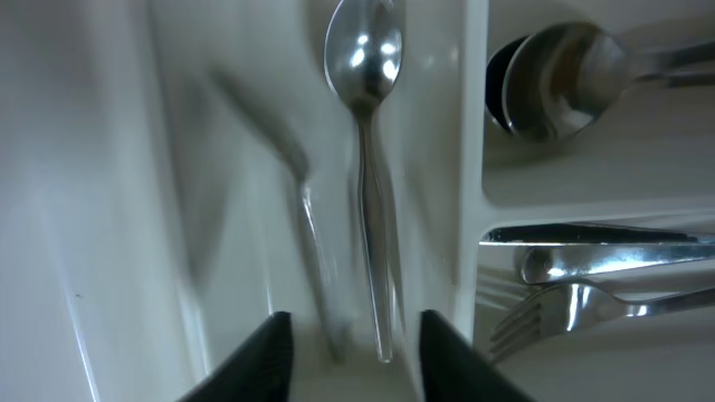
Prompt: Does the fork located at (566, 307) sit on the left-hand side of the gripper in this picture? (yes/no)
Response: No

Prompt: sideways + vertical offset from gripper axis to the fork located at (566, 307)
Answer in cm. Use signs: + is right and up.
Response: 9.8, -4.6

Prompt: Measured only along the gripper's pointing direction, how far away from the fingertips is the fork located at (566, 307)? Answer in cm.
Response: 5.9

